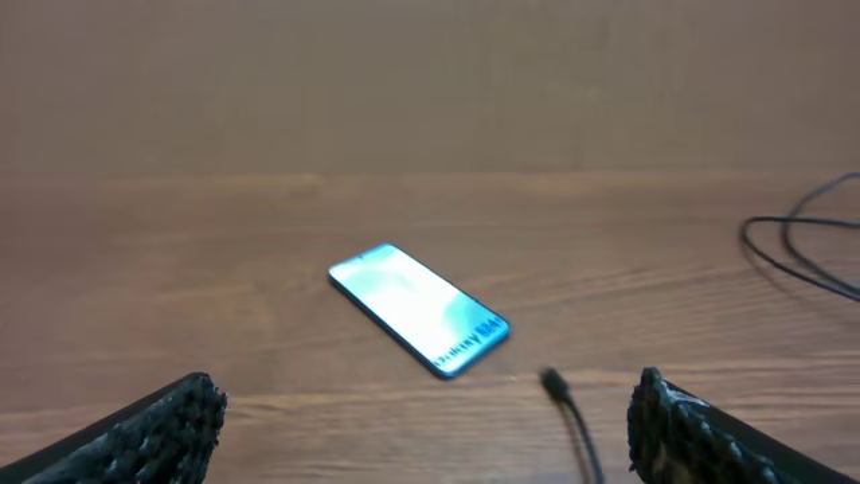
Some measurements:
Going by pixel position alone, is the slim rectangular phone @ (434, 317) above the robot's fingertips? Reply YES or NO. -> YES.
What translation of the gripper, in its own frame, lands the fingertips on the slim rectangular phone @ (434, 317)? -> Right by 0.3 cm, then down by 13.3 cm, then forward by 21.4 cm.
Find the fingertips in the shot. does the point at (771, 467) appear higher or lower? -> Lower.
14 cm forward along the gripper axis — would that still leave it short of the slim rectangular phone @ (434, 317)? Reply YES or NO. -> YES.
